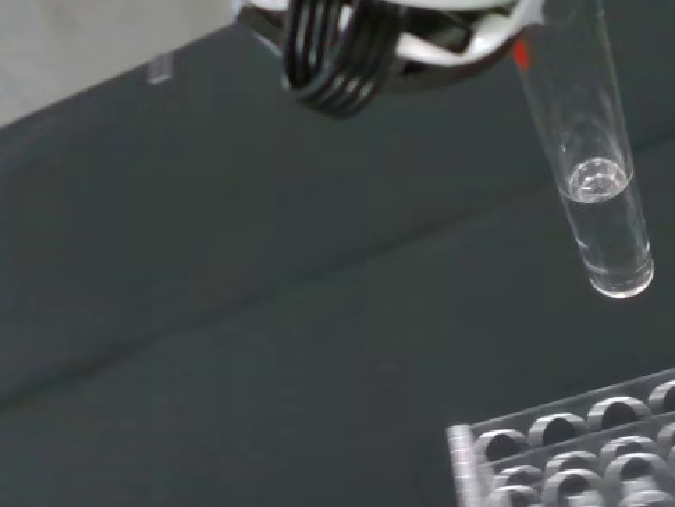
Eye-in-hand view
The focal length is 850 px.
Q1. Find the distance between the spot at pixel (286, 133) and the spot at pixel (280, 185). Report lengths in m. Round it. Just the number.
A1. 0.06

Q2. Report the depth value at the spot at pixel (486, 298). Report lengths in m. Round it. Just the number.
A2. 0.48

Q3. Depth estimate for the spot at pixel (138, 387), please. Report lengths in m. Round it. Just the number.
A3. 0.54

